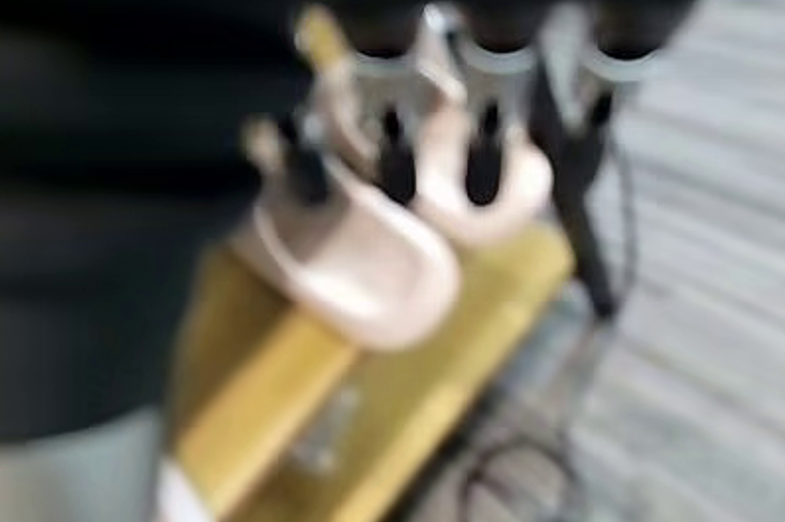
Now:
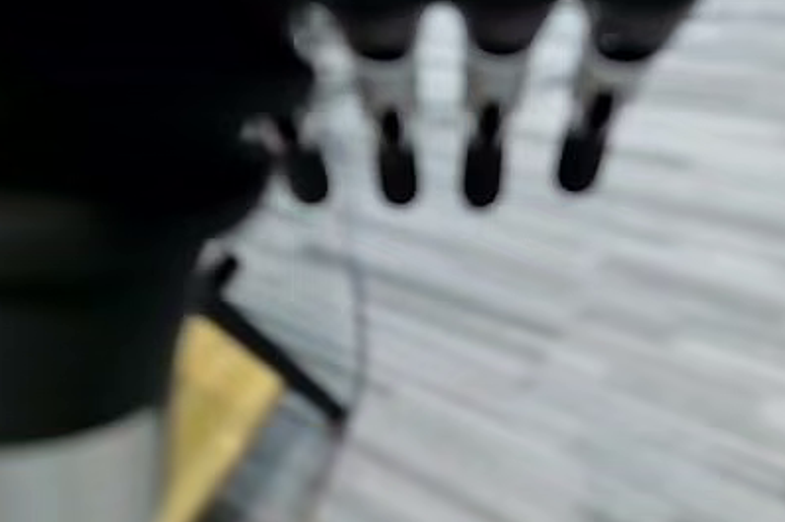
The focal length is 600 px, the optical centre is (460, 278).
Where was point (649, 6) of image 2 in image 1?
on the gripper
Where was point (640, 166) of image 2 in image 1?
out of view
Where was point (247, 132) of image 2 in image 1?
on the gripper
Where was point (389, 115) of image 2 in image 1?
on the gripper
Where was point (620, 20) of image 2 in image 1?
on the gripper
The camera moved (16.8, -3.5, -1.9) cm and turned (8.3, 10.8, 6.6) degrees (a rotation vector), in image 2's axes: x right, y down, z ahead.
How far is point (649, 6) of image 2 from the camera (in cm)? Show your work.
Same point in image 1: it moves with the camera, so can't triangulate
Depth by eye: about 8.0 cm
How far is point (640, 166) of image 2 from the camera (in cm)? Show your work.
Same point in image 1: out of view, so can't triangulate
Depth by eye: about 69.7 cm
